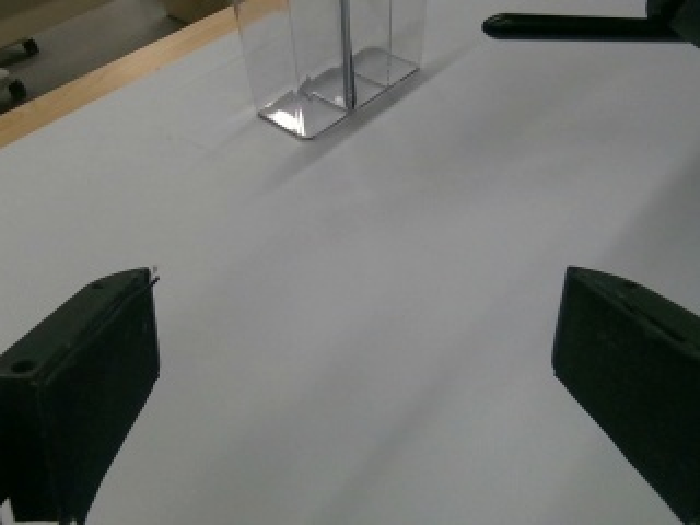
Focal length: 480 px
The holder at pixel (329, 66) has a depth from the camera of thirty centimetres.
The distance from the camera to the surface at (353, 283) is twenty-five centimetres.
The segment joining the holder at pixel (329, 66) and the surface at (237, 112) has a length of nine centimetres.
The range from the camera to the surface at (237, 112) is thirty-five centimetres.
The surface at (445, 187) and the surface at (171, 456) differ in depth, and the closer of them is the surface at (171, 456).
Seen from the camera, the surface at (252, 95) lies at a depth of thirty-three centimetres.
